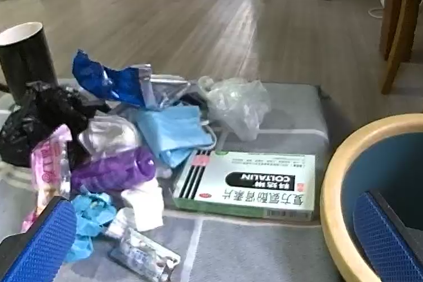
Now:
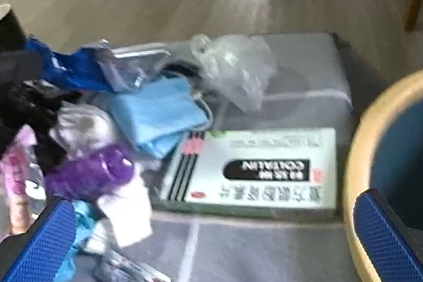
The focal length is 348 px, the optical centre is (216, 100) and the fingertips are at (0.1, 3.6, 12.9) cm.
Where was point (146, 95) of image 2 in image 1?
[167, 115]
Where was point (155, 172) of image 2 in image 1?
[166, 179]
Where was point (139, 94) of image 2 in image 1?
[163, 113]
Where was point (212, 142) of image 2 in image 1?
[216, 158]
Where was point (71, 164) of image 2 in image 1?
[95, 163]
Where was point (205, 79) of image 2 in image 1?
[213, 110]
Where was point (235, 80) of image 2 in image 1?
[238, 112]
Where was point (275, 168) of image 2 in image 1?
[267, 180]
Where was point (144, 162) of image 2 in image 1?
[159, 169]
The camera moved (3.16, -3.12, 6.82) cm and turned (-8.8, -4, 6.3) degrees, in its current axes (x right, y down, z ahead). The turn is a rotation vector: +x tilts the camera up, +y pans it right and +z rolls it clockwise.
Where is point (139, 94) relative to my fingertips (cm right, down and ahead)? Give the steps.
In image 1: (163, 113)
Lens distortion: small
With the camera's turn undone = (163, 113) rotated by (8.8, 4, -6.3) degrees = (186, 64)
Disparity in x = 186 - 139 = 47 px
Pixels from centre = 186 - 216 = -30 px
Depth = (focal length × move right - pixels from centre × move ahead) / disparity = (348 × 3.16 - (-30) × 6.82) / 47 = (1099.68 - (-204.6)) / 47 = 1304.28 / 47 = 27.8 cm
Right of the camera = (x - centre x) × depth / focal length = (139 - 216) × 27.8 / 348 = -6.2 cm
Down from the camera = (y - centre y) × depth / focal length = (94 - 100) × 27.8 / 348 = -0.5 cm
From the fingertips = (right, down, depth) - fingertips = (-6.2, -0.5, 27.8) - (0.1, 3.6, 12.9) = (-6.3, -4.1, 14.9) cm
Would the fingertips close on that exact spot? no
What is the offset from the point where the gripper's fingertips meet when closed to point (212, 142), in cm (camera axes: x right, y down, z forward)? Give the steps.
In image 1: (216, 158)
Lens distortion: small
With the camera's turn undone = (216, 158) rotated by (8.8, 4, -6.3) degrees = (244, 103)
Disparity in y = 103 - 142 = -39 px
Pixels from centre = 103 - 100 = 3 px
Depth = (focal length × move down - pixels from centre × move ahead) / disparity = (348 × (-3.12) - 3 × 6.82) / (-39) = (-1085.76 - 20.46) / (-39) = -1106.22 / (-39) = 28.4 cm
Right of the camera = (x - centre x) × depth / focal length = (212 - 216) × 28.4 / 348 = -0.3 cm
Down from the camera = (y - centre y) × depth / focal length = (142 - 100) × 28.4 / 348 = 3.4 cm
From the fingertips = (right, down, depth) - fingertips = (-0.3, 3.4, 28.4) - (0.1, 3.6, 12.9) = (-0.4, -0.2, 15.5) cm
Would the fingertips close on that exact spot? no
